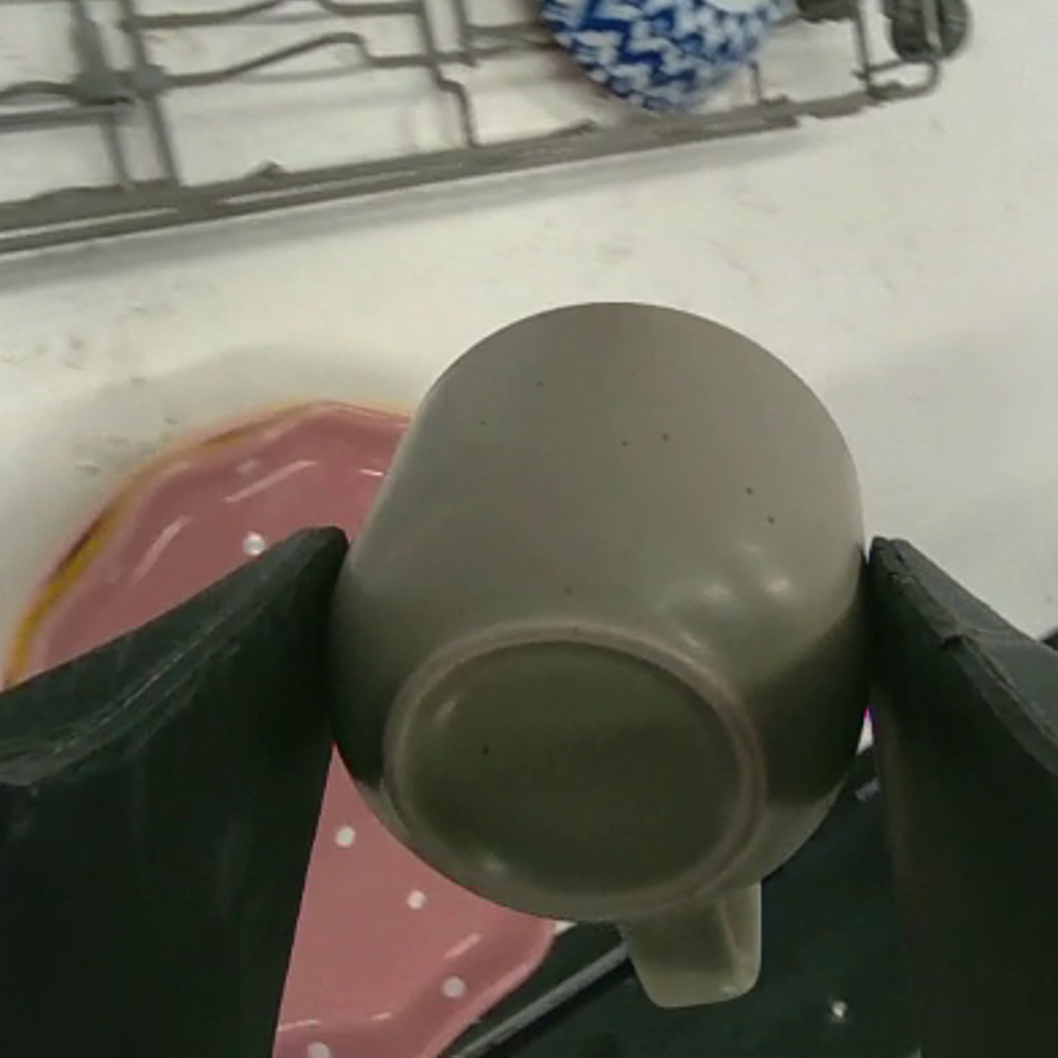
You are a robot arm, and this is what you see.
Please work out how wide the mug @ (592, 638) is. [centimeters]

5.7 cm

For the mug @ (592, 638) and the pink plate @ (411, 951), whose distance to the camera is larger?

the pink plate

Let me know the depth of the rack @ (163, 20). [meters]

0.365 m

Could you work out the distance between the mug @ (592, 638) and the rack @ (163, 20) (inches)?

13.0 in

